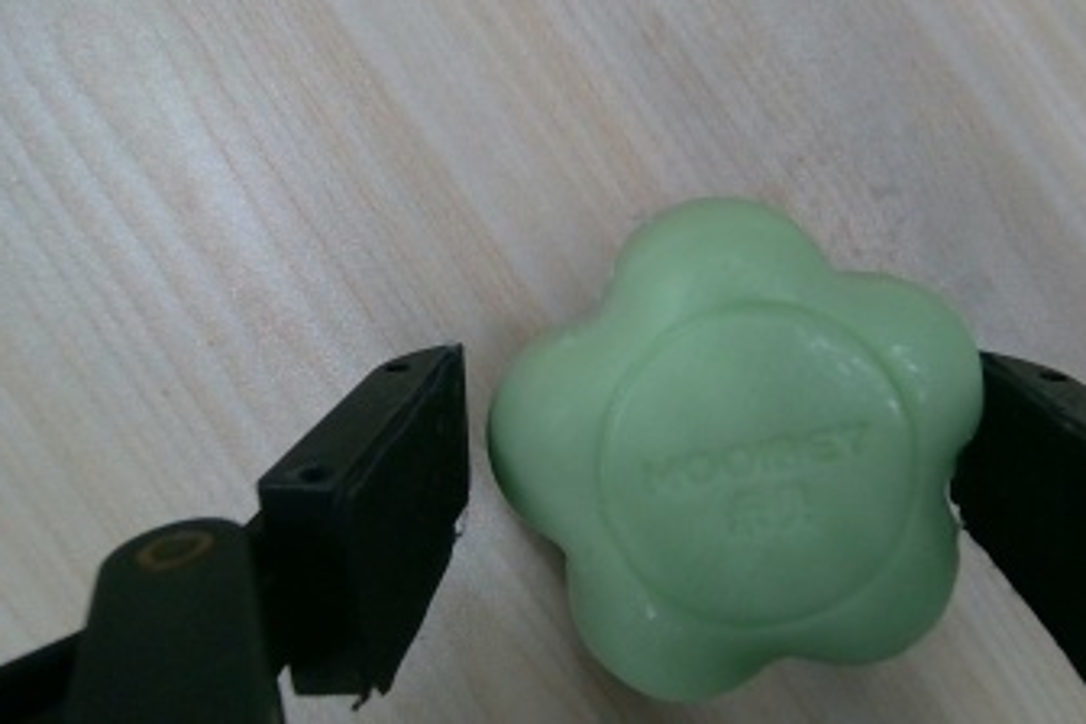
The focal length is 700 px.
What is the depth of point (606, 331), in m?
0.085
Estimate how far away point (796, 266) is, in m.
0.085
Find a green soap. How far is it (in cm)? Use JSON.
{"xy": [735, 421], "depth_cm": 8.2}
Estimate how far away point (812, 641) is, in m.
0.086
